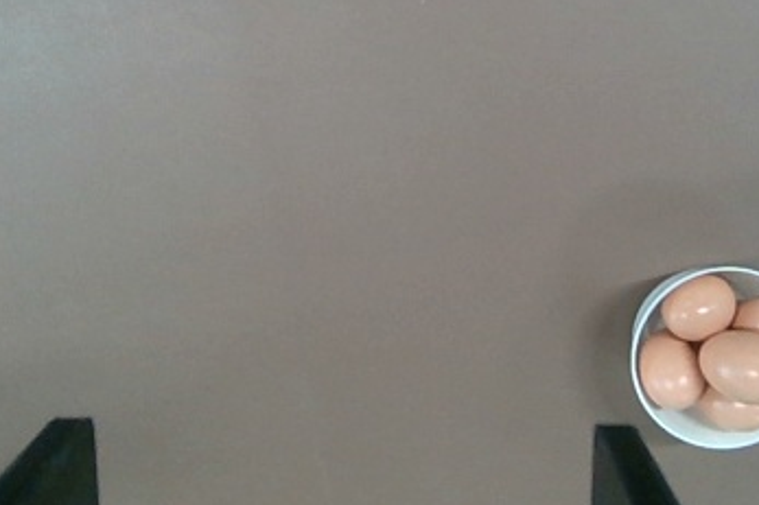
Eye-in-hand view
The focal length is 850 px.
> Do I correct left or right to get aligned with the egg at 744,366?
right
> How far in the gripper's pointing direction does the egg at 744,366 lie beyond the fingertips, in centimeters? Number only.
32.6
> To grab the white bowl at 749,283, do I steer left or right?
right
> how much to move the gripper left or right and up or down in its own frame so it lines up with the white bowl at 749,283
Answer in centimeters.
right: 23.4; down: 7.9
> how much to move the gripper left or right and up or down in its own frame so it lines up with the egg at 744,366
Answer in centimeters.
right: 21.5; down: 11.7
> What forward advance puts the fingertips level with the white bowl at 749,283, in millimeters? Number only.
370
